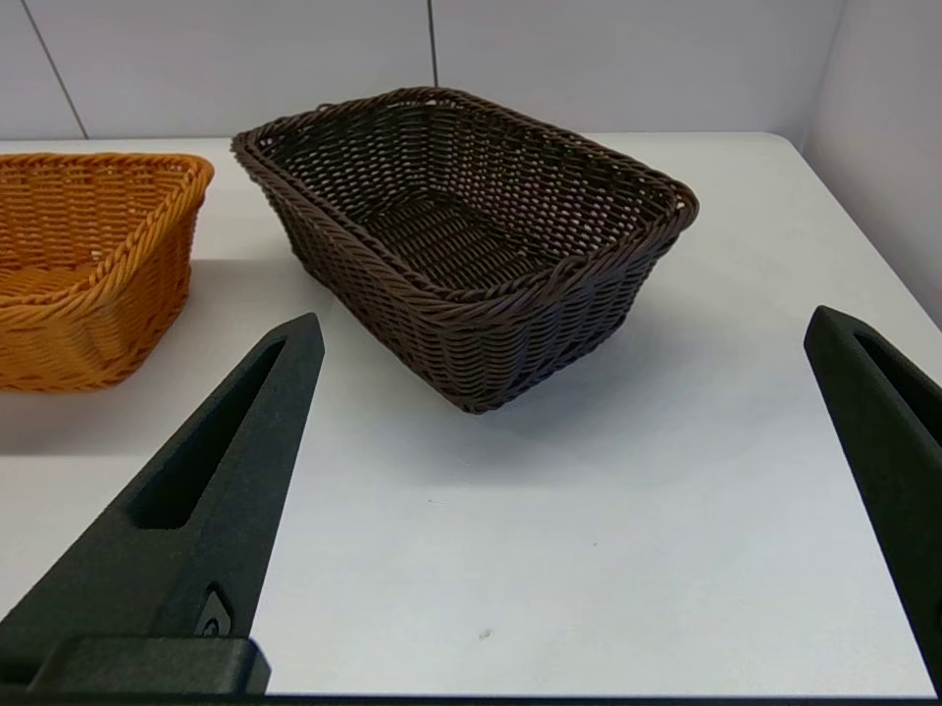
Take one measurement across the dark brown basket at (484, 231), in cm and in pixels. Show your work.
Real size ≈ 19.5 cm
Edges: (357, 316), (523, 116)
Apparent size = √((523 − 357)² + (316 − 116)²) = 260 px
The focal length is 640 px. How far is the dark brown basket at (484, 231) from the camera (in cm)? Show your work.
Distance = focal length × real size / apparent size = 640 × 19.5 / 260 = 48.0 cm
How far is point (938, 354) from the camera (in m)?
0.42
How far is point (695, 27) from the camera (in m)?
0.63
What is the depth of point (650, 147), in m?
0.69
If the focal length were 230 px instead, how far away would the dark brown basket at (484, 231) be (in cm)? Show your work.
Distance = focal length × real size / apparent size = 230 × 19.5 / 260 = 17.2 cm
